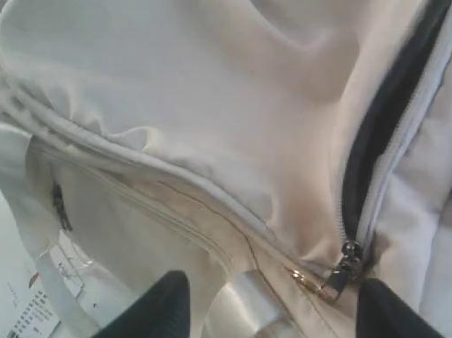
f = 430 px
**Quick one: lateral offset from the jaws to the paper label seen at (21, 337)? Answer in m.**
left: 0.233 meters

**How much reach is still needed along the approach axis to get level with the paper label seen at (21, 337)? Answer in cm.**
23.6 centimeters

